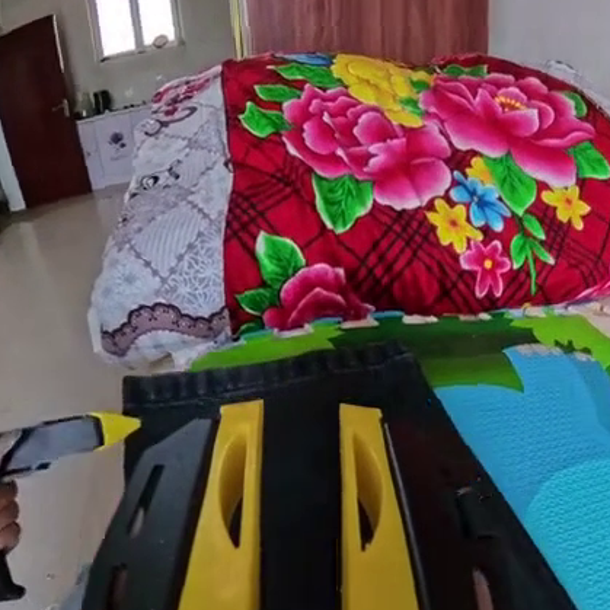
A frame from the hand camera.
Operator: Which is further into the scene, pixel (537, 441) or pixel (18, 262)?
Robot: Pixel (18, 262) is more distant.
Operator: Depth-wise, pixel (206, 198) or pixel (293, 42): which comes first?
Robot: pixel (206, 198)
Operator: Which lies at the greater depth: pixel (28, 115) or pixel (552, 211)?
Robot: Pixel (28, 115) is farther.
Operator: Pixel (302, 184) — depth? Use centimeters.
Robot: Around 51.3 cm.
